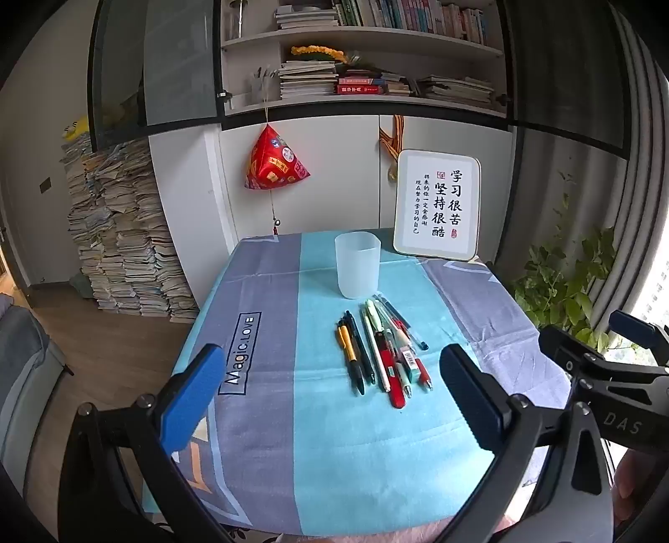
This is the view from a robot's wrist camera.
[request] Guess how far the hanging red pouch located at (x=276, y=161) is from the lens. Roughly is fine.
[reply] Estimated at 642 mm.
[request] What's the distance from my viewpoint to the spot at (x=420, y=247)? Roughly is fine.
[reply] Estimated at 542 mm.
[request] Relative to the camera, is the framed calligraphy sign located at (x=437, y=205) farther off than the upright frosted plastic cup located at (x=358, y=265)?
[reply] Yes
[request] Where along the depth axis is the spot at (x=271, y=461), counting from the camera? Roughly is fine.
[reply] The camera is 212 mm from the spot at (x=271, y=461).
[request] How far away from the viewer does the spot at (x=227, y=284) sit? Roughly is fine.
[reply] 486 mm.
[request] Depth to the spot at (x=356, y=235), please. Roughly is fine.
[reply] It's roughly 440 mm from the lens.
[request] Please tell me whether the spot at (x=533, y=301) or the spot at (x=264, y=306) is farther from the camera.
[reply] That would be the spot at (x=533, y=301).
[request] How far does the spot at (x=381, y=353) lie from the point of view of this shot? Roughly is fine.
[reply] I'd say 329 mm.
